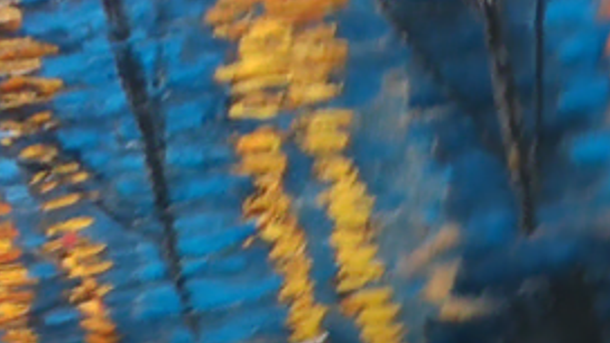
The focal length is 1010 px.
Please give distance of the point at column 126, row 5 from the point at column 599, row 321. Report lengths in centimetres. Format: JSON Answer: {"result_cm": 22.7}
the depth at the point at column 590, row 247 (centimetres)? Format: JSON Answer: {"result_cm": 38.7}
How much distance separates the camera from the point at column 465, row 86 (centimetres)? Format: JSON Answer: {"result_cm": 39.2}
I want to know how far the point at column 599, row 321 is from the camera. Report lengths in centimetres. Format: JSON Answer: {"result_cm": 39.0}
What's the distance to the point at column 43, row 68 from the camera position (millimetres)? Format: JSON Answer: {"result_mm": 432}
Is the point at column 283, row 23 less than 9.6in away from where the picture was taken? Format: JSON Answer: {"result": false}
